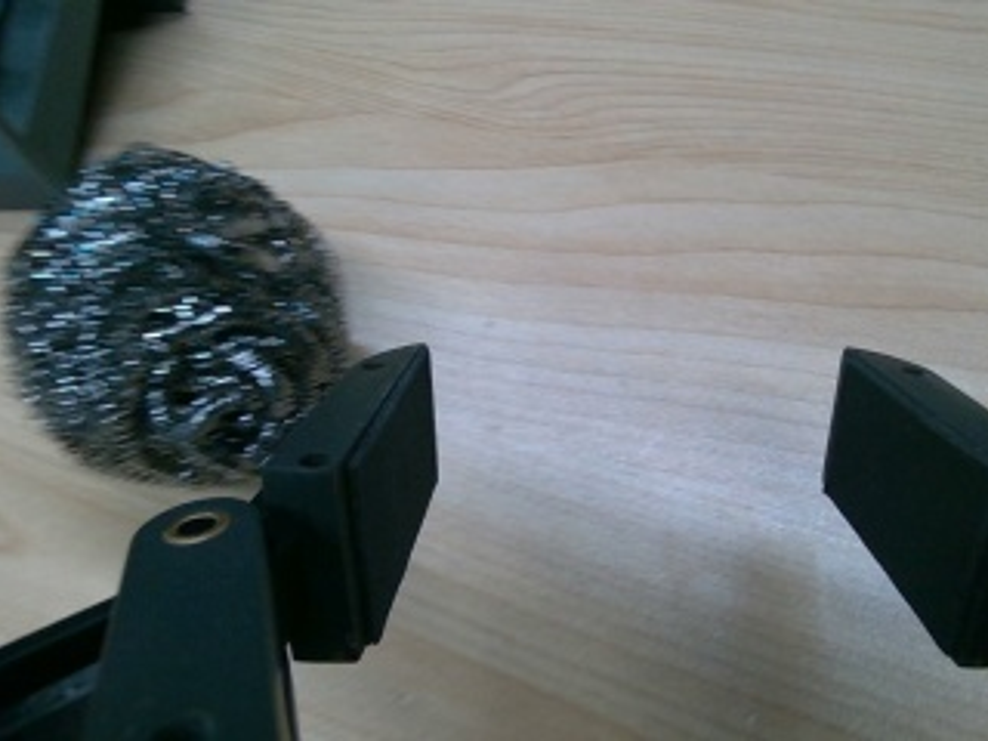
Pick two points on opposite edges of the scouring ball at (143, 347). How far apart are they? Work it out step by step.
Physical span ~ 5.4 cm
Opposite edges: (62, 440), (274, 199)
Apparent span = sqrt((274 - 62)**2 + (440 - 199)**2) = 321 px
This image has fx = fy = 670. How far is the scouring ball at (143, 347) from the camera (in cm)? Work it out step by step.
Distance from the camera = focal length * physical span / apparent span = 670 * 5.4 / 321 = 11.3 cm
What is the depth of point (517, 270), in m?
0.163
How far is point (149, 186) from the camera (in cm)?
11.2
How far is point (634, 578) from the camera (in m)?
0.126
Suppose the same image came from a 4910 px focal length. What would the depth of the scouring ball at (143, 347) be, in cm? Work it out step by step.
Distance from the camera = focal length * physical span / apparent span = 4910 * 5.4 / 321 = 82.6 cm
